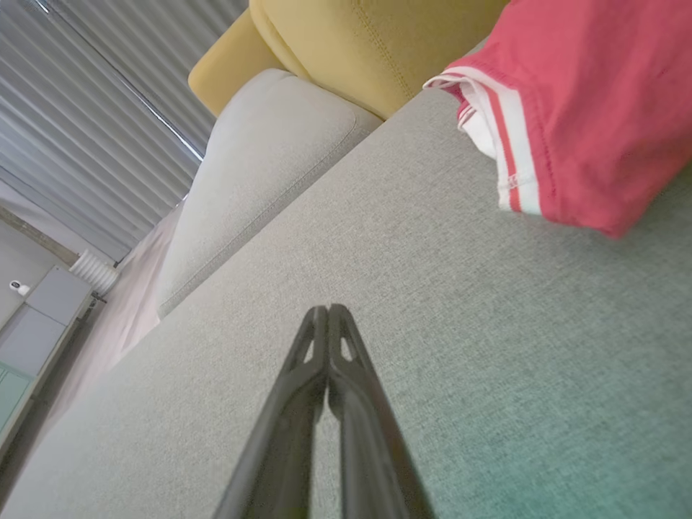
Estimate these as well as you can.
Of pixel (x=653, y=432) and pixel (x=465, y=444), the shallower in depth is pixel (x=653, y=432).
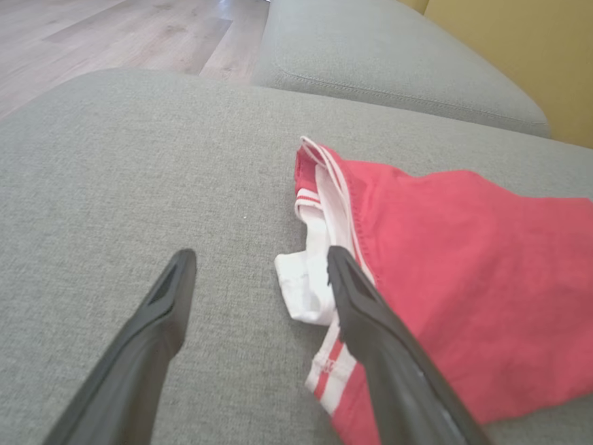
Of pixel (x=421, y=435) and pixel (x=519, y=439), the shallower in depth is pixel (x=421, y=435).
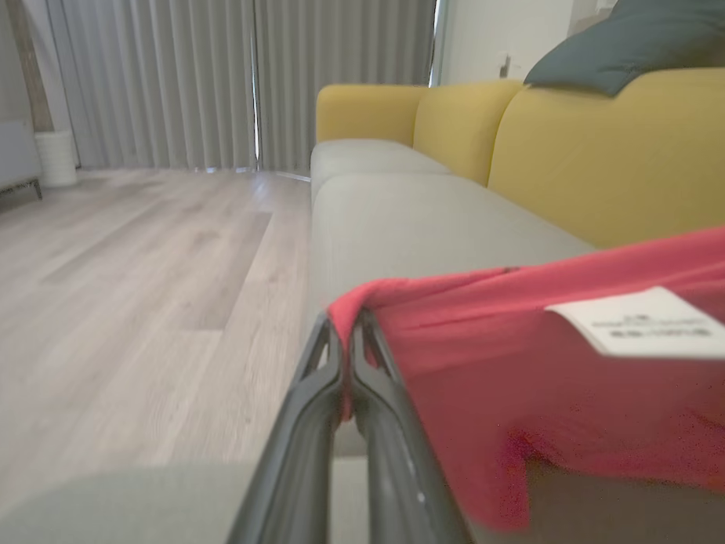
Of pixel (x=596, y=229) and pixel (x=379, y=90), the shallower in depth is pixel (x=596, y=229).
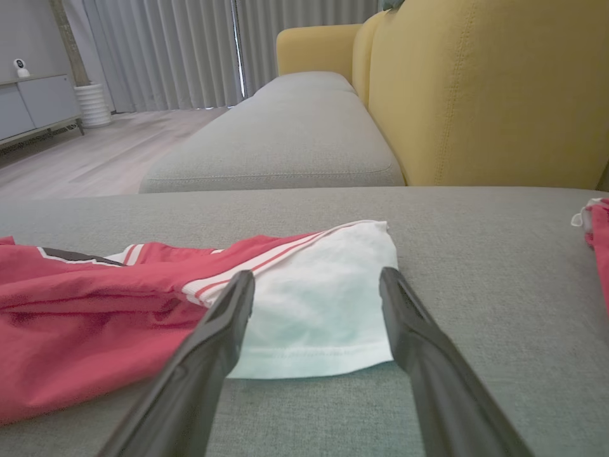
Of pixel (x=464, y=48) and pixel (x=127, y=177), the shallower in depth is pixel (x=464, y=48).
